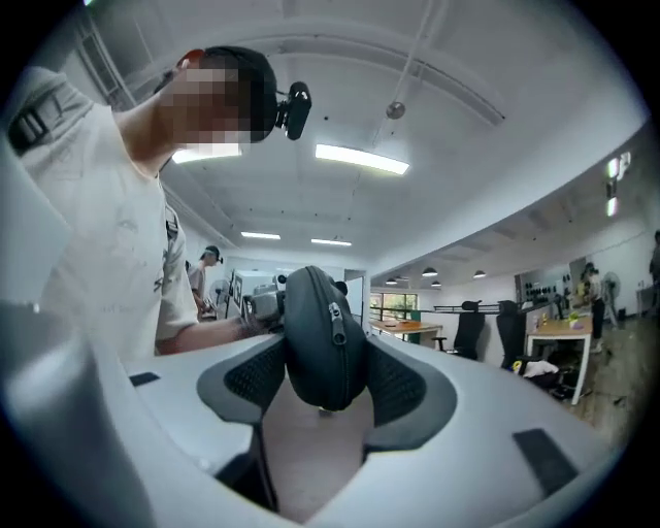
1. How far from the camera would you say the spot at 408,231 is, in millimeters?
3625 millimeters
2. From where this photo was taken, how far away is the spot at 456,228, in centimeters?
216.9 centimeters
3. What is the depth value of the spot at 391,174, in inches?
114.3 inches
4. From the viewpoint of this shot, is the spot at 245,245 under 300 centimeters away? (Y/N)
N
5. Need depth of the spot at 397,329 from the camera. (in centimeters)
216.7 centimeters
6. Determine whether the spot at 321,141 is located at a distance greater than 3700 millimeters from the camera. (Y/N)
N
